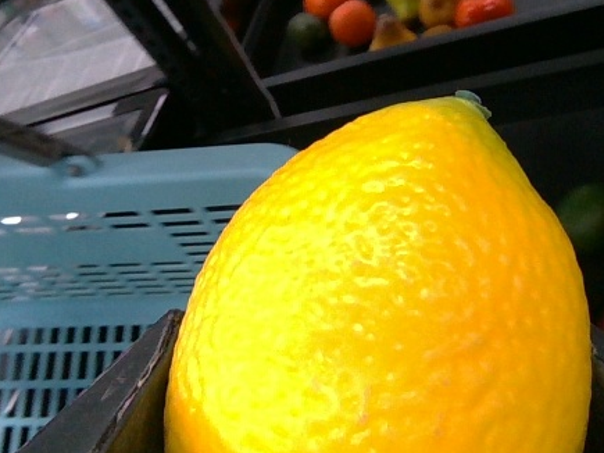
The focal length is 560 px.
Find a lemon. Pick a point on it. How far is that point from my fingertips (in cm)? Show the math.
Where the fingertips would meet: at (361, 331), depth ≈ 10.0 cm
Lemon: at (381, 341), depth ≈ 6.5 cm
Ahead = object depth − fingertip depth = 6.5 − 10.0 = -3.5 cm
Right of the fingertips ≈ 0.0 cm
Down from the fingertips ≈ -0.7 cm
Straight-line distance = √(ahead² + right² + down²) = √((-3.5)² + 0.0² + (-0.7)²) = 3.6 cm
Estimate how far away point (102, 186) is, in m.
0.27
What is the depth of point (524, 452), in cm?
6.5
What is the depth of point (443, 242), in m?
0.07
